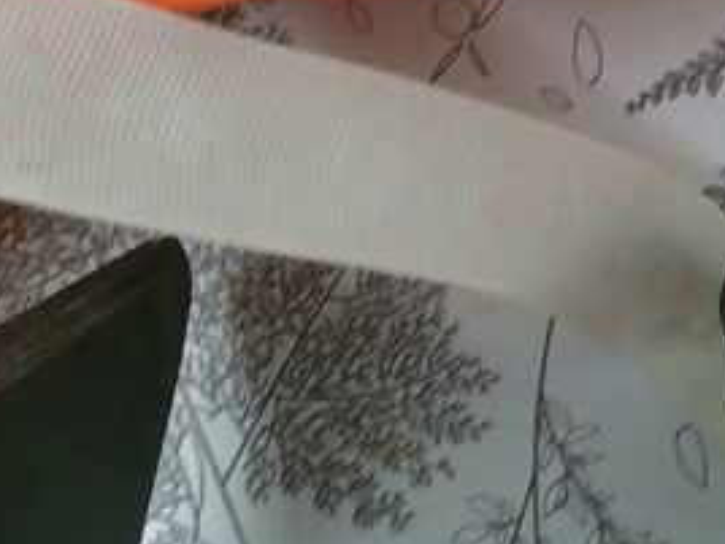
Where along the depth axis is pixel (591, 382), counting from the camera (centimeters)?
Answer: around 15.3 cm
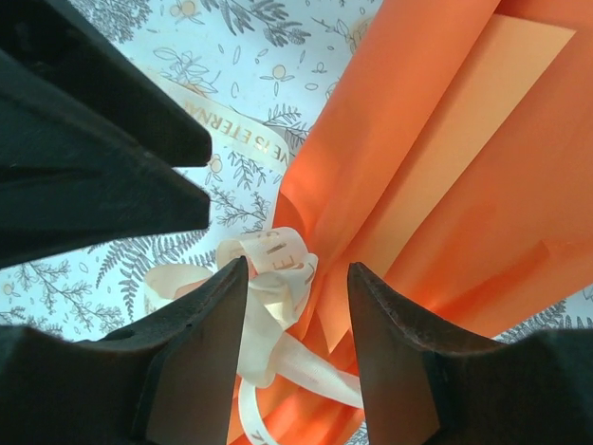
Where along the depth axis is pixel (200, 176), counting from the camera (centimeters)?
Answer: around 26.8 cm
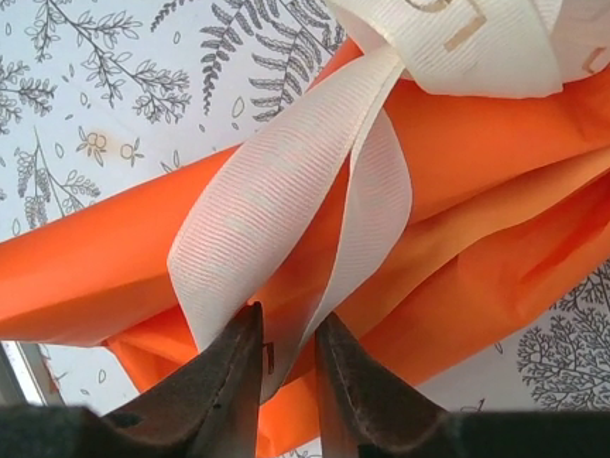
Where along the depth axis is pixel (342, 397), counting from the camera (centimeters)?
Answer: around 9.1 cm
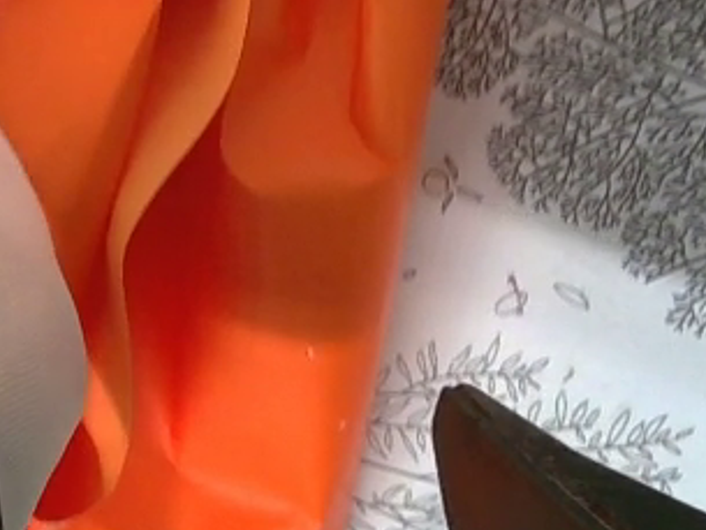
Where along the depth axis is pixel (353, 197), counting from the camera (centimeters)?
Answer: around 15.6 cm
